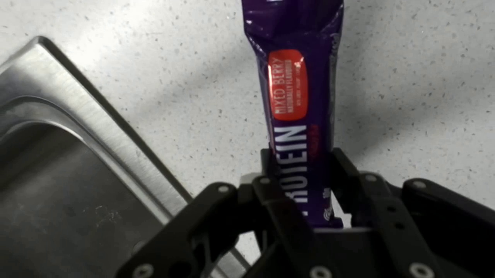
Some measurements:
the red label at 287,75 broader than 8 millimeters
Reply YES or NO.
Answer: YES
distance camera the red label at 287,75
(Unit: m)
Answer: 0.13
